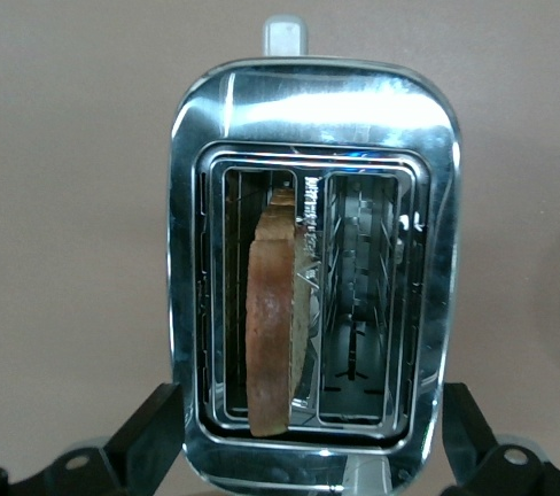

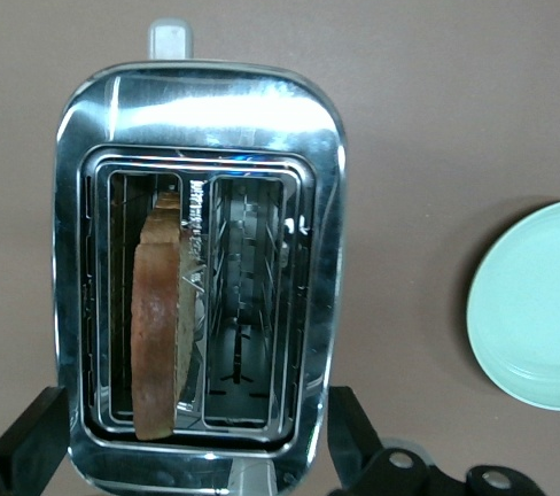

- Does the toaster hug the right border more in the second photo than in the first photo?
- no
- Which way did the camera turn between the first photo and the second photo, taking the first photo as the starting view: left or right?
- right
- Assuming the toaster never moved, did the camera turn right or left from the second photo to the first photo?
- left
